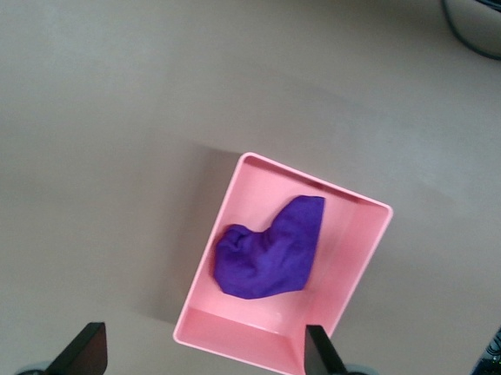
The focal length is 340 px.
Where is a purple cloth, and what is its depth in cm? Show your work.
Location: (269, 262)
Opposite edges: (219, 242), (315, 250)
Size in pixels = √((315 - 219)² + (250 - 242)²) = 96 px
Actual size ≈ 17.2 cm
Depth = focal length × actual size / size in pixels = 340 × 17.2 / 96 = 60.9 cm
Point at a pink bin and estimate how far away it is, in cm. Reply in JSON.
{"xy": [253, 332], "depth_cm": 63.5}
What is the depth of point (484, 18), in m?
0.534
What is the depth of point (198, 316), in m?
0.619
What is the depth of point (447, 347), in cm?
67.7
